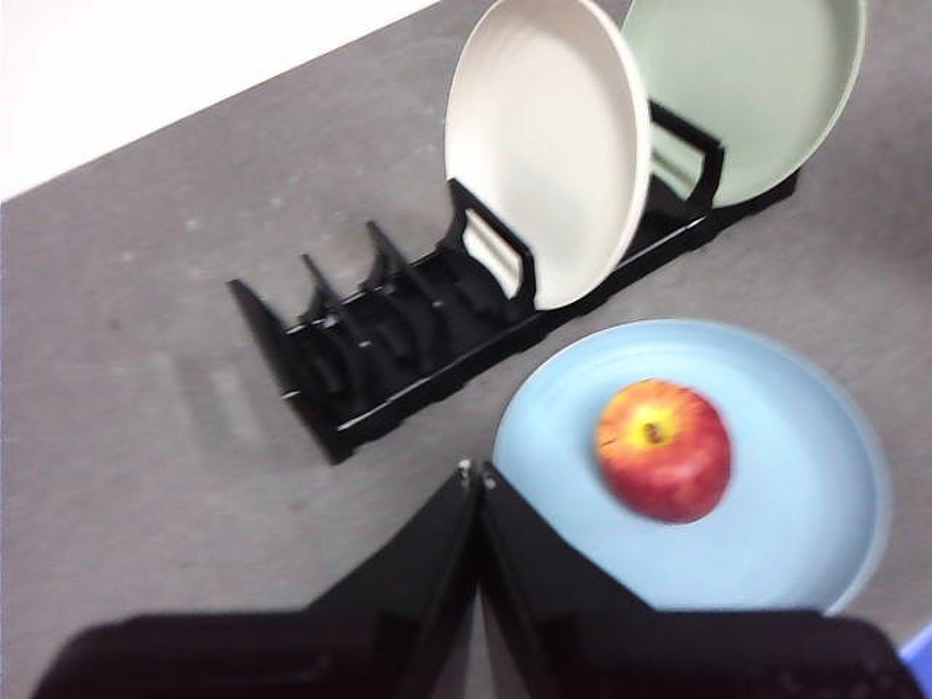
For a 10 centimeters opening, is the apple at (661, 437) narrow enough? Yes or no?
Yes.
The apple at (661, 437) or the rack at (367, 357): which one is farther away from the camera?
The rack, it's more distant.
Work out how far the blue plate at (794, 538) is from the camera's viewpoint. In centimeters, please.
Around 34.7 centimeters.
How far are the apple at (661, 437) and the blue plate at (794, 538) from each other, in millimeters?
84 millimeters or so.
